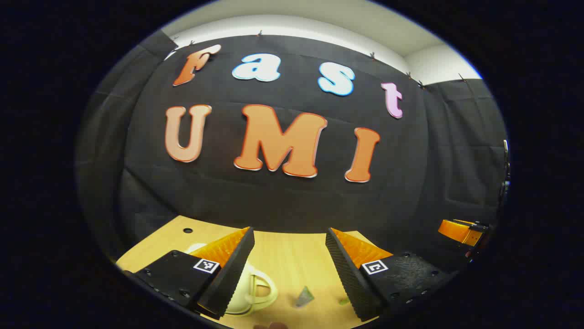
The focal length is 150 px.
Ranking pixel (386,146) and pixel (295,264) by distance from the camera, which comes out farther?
Farther: pixel (386,146)

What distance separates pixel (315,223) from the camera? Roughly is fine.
The depth is 70 centimetres.

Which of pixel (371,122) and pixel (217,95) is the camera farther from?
I'd go with pixel (371,122).

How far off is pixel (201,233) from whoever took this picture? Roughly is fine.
It's roughly 57 centimetres from the lens.

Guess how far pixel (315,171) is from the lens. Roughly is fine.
65 centimetres or so.

